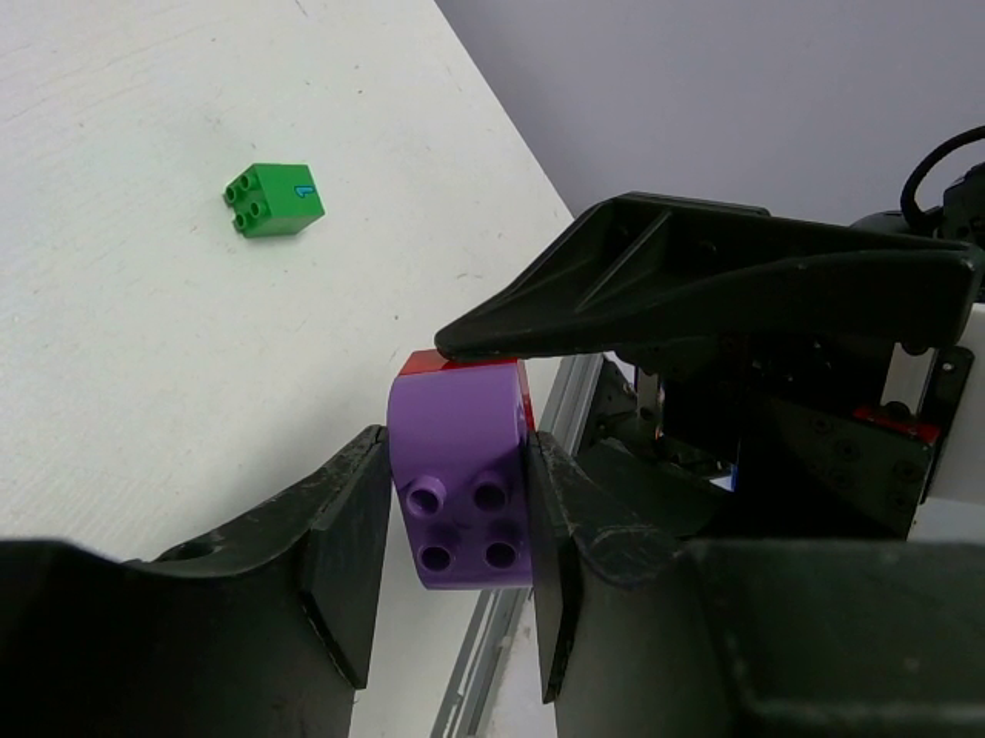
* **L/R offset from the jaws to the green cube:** left: 11.2cm
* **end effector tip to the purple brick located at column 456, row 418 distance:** 0.7cm
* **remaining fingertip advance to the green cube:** 20.8cm
